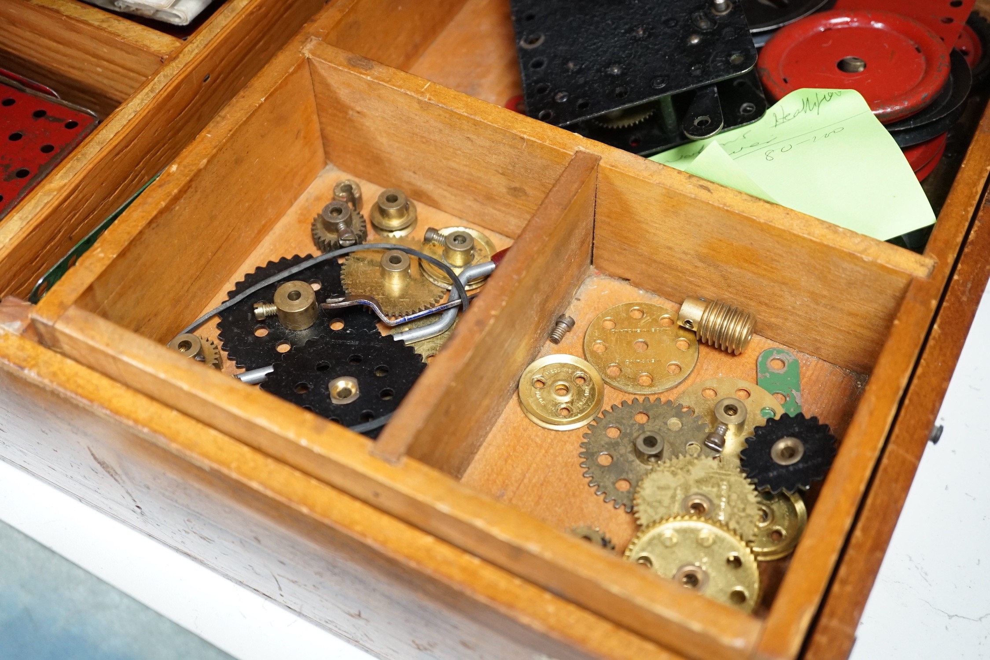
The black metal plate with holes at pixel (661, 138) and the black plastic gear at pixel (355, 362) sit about 136 mm from each other.
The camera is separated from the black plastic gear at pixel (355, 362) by 524 mm.
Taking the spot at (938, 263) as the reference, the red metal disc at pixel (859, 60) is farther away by 80 mm.
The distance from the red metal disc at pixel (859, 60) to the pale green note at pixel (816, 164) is 53 mm.
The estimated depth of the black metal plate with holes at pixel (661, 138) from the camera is 562 mm.
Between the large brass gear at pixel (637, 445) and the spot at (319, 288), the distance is 125 mm.
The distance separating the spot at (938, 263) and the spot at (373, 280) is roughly 189 mm.
